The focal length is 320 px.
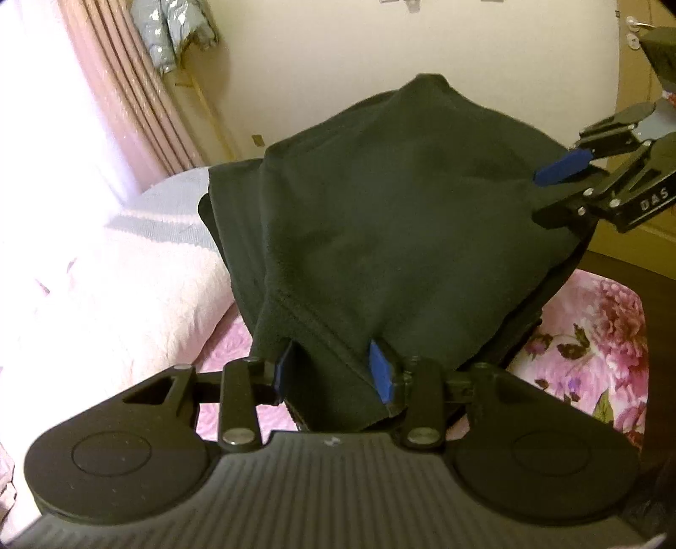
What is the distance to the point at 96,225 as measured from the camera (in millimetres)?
1255

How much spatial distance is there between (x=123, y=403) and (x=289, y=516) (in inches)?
2.14

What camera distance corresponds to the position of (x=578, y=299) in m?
0.426

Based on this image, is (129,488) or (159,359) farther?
(159,359)

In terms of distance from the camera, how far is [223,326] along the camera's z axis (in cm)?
61.2

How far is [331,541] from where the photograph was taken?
0.036 meters

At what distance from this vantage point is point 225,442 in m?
0.060

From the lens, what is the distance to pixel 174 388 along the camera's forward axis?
78mm

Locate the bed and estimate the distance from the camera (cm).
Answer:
(592, 321), 39.2 cm

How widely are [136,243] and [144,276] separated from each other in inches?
9.32

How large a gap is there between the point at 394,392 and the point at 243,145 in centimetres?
180.0

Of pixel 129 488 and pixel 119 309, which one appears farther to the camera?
pixel 119 309

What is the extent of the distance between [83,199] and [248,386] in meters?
1.718

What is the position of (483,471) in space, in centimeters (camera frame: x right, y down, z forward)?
(2.8, 3.7, 4.9)

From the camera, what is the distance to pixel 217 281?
0.610 m

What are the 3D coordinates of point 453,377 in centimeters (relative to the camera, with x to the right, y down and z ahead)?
(3.6, 3.1, 9.2)

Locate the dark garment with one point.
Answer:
(393, 220)

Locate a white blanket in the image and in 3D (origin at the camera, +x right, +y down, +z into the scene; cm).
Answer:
(106,304), at (-62.4, 6.4, 66.7)

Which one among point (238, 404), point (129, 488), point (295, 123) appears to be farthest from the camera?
point (295, 123)

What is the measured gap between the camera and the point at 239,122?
1.489 m
